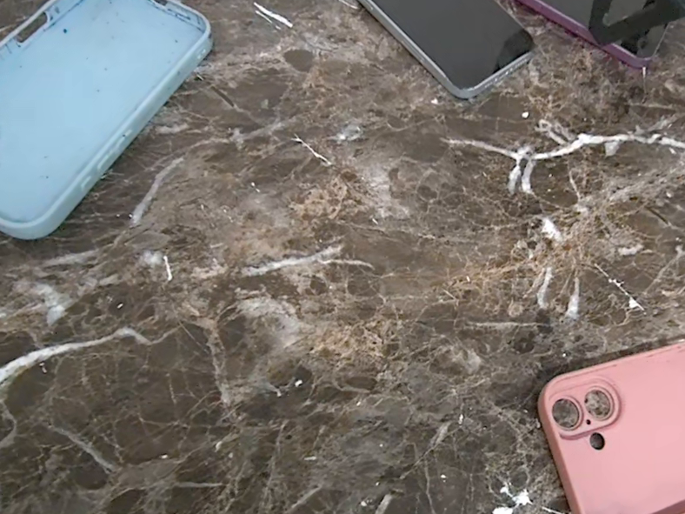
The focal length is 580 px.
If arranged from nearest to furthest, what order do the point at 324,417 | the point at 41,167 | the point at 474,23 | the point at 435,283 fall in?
the point at 324,417 < the point at 435,283 < the point at 41,167 < the point at 474,23

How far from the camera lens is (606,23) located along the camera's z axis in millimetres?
354

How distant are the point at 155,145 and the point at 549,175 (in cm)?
20.7

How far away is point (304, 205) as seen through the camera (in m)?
0.31

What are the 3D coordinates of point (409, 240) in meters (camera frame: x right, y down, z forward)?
(0.036, -0.007, 0.304)

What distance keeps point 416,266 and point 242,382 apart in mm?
97

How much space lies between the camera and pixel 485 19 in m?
0.38

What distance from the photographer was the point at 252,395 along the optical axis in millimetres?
263

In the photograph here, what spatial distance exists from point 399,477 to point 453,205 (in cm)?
13.9

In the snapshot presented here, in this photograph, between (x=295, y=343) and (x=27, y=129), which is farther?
(x=27, y=129)

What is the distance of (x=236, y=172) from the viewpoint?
0.32m

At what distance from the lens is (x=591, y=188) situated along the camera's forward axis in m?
0.32

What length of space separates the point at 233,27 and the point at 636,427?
302 millimetres

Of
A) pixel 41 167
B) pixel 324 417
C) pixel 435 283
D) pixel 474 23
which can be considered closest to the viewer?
pixel 324 417

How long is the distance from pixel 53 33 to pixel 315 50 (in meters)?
0.13

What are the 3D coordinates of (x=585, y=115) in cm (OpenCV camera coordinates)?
(15.1, -8.1, 35.1)

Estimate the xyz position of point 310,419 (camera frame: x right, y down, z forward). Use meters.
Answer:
(-0.012, 0.067, 0.256)

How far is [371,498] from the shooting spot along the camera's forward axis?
0.24 meters

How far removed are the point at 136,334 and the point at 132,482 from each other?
0.06 m

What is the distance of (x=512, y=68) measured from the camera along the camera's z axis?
1.193 feet

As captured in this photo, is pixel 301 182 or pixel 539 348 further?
pixel 301 182

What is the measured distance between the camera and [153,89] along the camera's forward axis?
1.108ft
